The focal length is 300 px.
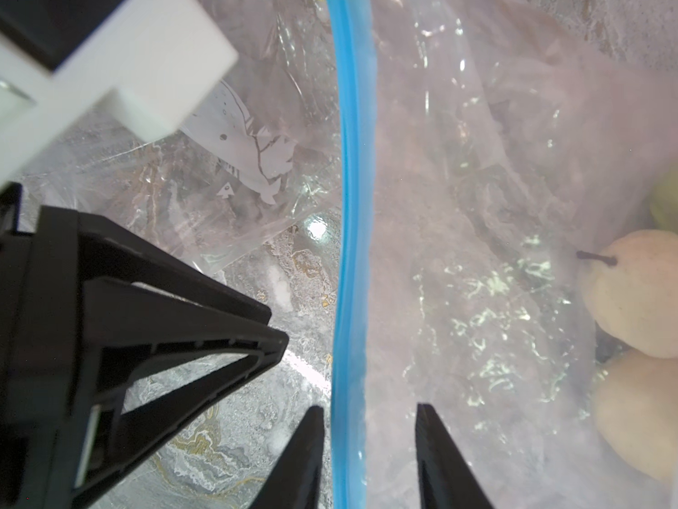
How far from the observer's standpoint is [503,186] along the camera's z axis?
0.673ft

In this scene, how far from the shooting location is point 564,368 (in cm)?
22.1

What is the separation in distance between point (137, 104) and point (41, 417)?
6.5 cm

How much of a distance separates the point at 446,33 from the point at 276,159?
13.8 cm

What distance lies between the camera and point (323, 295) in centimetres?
22.4

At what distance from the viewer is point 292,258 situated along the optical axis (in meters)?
0.222

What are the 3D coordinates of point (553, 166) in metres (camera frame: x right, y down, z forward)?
(0.152, -0.058, 0.201)

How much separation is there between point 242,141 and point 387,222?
11.1 centimetres

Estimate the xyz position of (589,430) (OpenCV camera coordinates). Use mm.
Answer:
(200, 131, 227)

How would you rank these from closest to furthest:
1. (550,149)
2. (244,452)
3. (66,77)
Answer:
1. (66,77)
2. (550,149)
3. (244,452)

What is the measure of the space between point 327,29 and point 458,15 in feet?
0.285

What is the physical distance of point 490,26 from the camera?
0.628 ft

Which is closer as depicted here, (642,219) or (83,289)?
(83,289)

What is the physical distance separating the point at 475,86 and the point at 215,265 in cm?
21.3

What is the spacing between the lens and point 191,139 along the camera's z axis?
214 mm

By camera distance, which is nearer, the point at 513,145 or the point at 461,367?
the point at 513,145

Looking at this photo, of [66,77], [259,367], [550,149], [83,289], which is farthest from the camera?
[550,149]

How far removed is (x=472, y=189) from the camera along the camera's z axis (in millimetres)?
207

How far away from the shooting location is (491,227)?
0.210 metres

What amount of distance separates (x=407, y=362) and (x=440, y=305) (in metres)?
0.048

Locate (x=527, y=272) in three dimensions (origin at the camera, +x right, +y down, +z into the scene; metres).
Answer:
(0.139, 0.012, 0.213)

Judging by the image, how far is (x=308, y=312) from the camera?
22.7 centimetres
